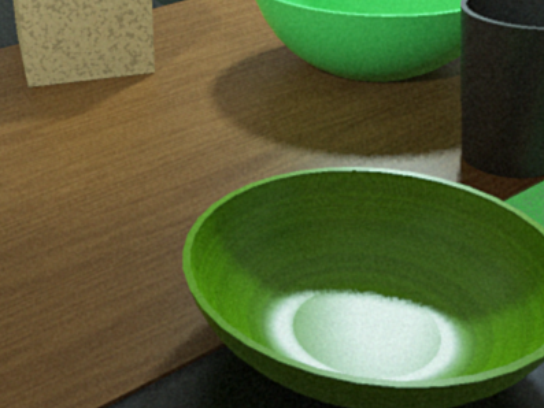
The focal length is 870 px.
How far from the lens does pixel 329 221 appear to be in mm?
415

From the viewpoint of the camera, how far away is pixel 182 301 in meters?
0.389

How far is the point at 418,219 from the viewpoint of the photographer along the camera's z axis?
41.2 cm

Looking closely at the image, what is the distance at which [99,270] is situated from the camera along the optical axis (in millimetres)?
408

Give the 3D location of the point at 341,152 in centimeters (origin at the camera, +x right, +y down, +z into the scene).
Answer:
(4.0, -3.0, 52.0)

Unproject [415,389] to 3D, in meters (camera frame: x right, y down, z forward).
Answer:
(0.045, 0.059, 0.291)

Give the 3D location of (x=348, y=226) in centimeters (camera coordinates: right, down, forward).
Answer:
(3.5, 1.0, 41.6)

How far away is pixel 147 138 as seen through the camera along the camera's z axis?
53.1 cm

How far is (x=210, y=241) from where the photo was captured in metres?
0.376

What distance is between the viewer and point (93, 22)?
0.591 m

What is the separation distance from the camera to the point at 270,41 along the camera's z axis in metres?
0.684

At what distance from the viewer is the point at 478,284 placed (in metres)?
0.388
